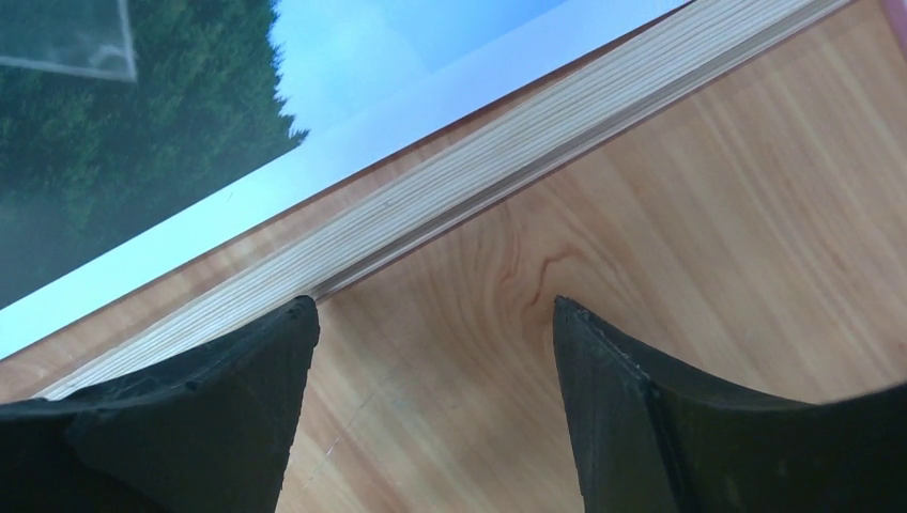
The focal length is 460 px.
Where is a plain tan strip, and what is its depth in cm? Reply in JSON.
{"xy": [719, 31], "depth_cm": 13.3}
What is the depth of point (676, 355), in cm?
15.0
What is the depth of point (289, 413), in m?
0.124
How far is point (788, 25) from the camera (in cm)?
13.1
